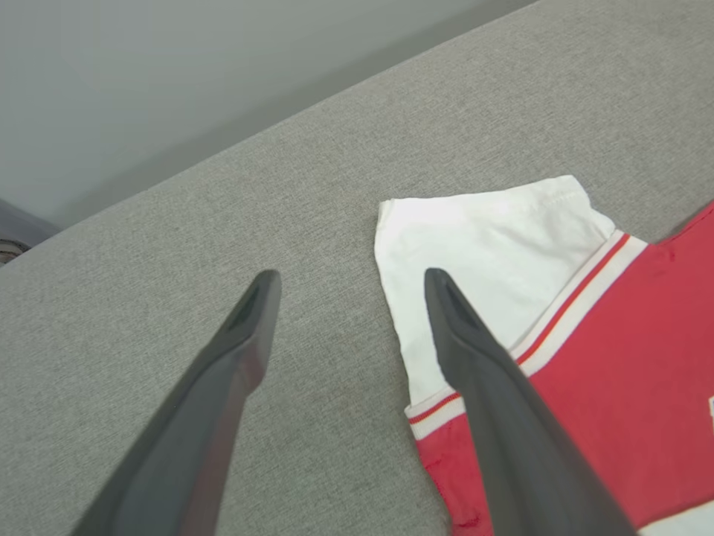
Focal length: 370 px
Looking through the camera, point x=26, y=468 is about 7.7 in away.
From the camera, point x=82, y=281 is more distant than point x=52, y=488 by 1.7 in.
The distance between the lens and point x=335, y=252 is 8.9 in.
